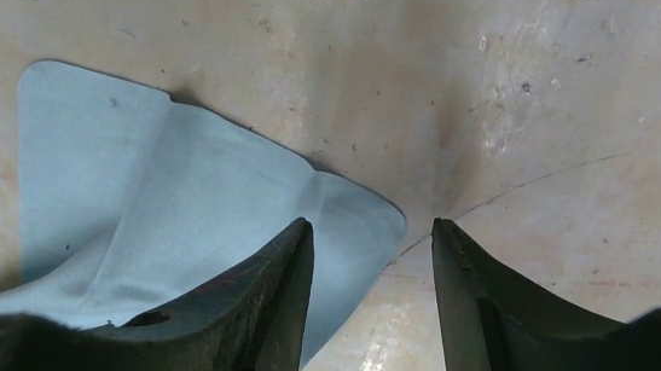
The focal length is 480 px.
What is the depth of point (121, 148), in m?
0.149
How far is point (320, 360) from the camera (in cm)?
18.3
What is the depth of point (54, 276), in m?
0.164
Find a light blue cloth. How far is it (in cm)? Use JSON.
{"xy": [149, 195], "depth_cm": 15.5}
